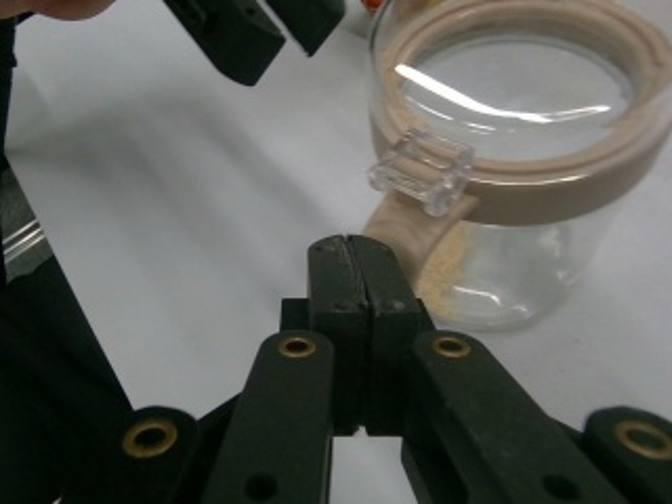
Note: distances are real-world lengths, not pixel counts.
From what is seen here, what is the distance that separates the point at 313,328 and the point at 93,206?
236mm

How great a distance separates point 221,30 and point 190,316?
131mm

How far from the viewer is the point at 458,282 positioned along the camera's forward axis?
195 mm

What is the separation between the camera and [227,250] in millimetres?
229

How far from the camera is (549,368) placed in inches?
6.80

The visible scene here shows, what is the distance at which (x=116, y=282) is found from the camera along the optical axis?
9.13 inches

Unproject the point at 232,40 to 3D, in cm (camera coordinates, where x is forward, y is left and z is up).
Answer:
(12.8, 3.0, 6.0)

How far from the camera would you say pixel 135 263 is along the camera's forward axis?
236mm

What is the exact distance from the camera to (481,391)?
6.1 centimetres

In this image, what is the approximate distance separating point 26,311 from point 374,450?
0.234 m

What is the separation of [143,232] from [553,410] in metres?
0.211

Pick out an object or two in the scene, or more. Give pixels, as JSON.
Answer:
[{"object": "jar", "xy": [523, 158]}]

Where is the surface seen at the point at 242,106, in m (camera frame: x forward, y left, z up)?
(0.285, 0.059, 0.092)

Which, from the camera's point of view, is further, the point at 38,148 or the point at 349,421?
the point at 38,148

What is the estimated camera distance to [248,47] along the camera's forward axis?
12.7cm

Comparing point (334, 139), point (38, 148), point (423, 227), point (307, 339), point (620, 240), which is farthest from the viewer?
point (38, 148)

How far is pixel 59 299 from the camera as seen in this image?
0.274m

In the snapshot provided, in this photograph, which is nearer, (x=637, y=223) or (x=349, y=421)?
(x=349, y=421)
